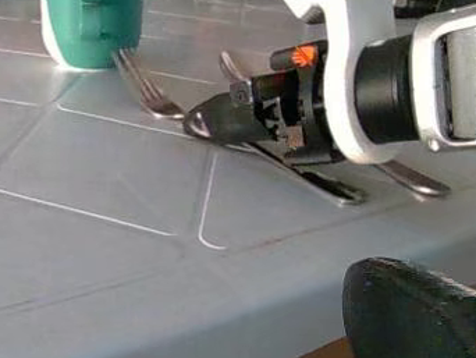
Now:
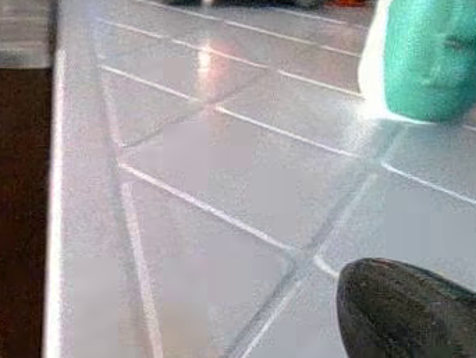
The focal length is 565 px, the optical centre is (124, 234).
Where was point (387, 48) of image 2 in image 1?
[51, 13]
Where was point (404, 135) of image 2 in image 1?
[80, 82]
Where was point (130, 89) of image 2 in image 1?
out of view
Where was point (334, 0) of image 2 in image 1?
out of view
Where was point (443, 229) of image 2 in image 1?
[91, 144]
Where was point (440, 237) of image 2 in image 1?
[88, 150]
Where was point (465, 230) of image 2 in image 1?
[108, 142]
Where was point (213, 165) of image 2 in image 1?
out of view
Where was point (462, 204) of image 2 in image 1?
[112, 124]
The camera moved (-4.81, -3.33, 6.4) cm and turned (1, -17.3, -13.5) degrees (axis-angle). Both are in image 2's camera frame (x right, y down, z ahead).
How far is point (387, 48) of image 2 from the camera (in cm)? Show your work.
In image 1: (51, 13)
Lens distortion: small
Corrected for the turn = (51, 13) rotated by (-1, 17.3, 13.5) degrees = (275, 29)
Parallax in x = 275 - 387 = -112 px
Pixels from centre = 275 - 124 = 151 px
Depth = (focal length * move right - pixels from centre * move ahead) / parallax = (565 * (-4.81) - 151 * 6.4) / (-112) = (-2717.65 - 966.4) / (-112) = -3684.05 / (-112) = 32.9 cm
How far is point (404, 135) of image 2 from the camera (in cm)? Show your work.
In image 1: (80, 82)
Lens distortion: small
Corrected for the turn = (80, 82) rotated by (-1, 17.3, 13.5) degrees = (288, 102)
Parallax in x = 288 - 404 = -116 px
Pixels from centre = 288 - 124 = 164 px
Depth = (focal length * move right - pixels from centre * move ahead) / parallax = (565 * (-4.81) - 164 * 6.4) / (-116) = (-2717.65 - 1049.6) / (-116) = -3767.25 / (-116) = 32.5 cm
